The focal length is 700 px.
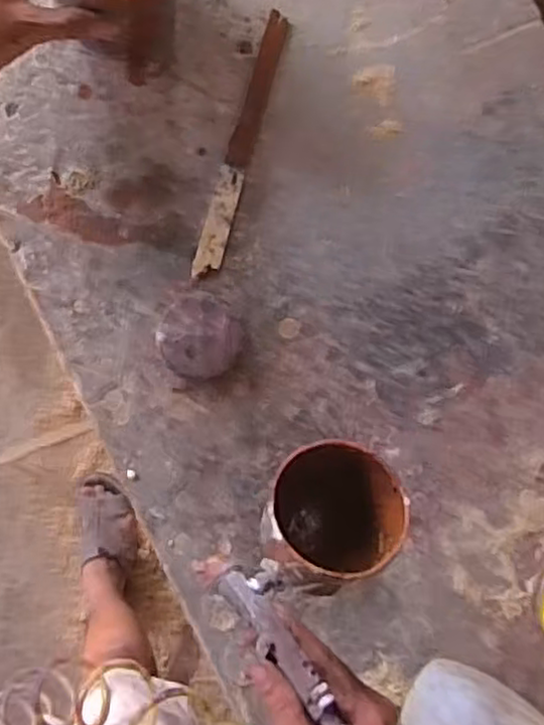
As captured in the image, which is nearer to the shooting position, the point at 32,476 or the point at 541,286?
the point at 541,286

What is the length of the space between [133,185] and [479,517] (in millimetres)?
454

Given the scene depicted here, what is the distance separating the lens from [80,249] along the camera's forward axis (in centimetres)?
60.1

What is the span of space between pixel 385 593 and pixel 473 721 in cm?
12.6

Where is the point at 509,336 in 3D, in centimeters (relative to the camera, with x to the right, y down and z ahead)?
(22.3, -2.7, 69.9)

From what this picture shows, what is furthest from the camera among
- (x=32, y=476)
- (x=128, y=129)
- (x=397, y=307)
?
(x=32, y=476)

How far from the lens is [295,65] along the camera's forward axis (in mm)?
635

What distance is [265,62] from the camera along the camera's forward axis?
61.9 cm

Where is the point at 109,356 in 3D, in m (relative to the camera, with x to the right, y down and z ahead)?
(-0.149, -0.006, 0.614)

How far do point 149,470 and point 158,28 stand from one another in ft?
1.306

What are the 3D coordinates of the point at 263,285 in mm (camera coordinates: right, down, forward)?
(-11, -73, 643)

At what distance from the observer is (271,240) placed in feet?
2.101

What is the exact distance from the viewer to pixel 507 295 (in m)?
0.700

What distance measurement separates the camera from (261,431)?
653 millimetres

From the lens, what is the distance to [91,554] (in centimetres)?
135.3

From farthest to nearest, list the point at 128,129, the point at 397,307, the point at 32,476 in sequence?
the point at 32,476, the point at 397,307, the point at 128,129

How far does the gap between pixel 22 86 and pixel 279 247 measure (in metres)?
0.271

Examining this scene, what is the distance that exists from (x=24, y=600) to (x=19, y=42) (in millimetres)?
1230

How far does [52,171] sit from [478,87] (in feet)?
1.334

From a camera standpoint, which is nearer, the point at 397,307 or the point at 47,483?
the point at 397,307

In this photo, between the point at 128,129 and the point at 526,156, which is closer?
the point at 128,129

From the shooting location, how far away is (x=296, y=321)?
2.138 feet

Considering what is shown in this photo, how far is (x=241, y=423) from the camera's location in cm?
64.9
